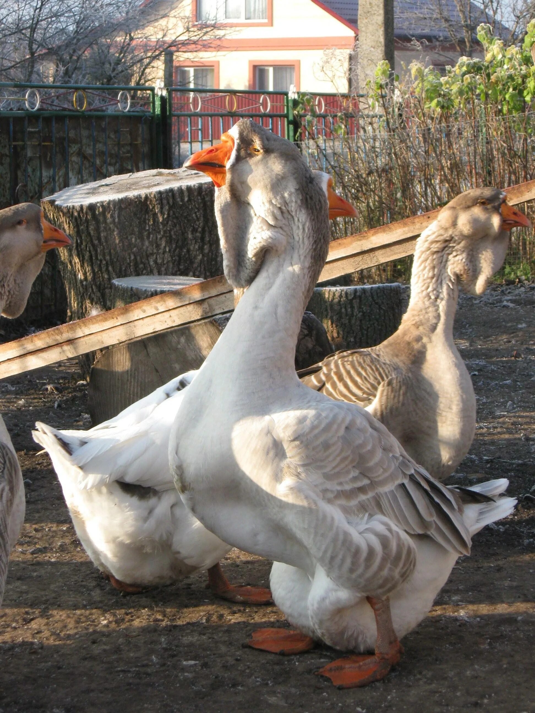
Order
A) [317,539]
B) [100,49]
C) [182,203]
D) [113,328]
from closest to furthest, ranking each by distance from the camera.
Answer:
[317,539], [113,328], [182,203], [100,49]

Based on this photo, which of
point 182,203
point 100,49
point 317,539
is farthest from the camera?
point 100,49

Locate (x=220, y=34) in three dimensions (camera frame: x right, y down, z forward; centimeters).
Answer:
(-182, -1235, 3034)

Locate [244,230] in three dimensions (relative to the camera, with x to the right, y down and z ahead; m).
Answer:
(-0.07, -0.41, 2.59)

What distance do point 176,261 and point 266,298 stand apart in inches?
142

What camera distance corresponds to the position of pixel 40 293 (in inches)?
342

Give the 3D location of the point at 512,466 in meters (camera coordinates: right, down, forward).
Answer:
(1.49, 0.67, 4.80)

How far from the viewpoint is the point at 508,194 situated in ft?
14.5

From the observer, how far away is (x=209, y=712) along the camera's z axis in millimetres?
2562

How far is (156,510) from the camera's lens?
10.5ft

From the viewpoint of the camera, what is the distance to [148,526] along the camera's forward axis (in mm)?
3201

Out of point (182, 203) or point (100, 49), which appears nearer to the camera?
point (182, 203)

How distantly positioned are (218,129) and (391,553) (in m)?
16.8

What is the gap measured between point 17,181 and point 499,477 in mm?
6267

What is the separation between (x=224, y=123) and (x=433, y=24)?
62.7ft

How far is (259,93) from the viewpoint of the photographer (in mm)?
11820

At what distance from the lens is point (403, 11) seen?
32375mm

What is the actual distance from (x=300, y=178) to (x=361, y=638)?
161 cm

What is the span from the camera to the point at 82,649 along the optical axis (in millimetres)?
2971

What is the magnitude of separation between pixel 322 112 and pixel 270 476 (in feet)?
37.4

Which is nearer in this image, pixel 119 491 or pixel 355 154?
pixel 119 491

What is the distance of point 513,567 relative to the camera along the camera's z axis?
11.8ft

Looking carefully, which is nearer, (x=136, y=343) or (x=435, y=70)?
(x=136, y=343)
